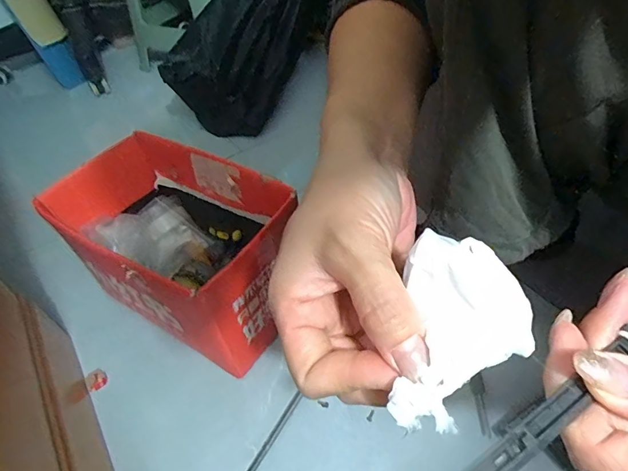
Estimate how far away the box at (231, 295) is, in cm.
49.5
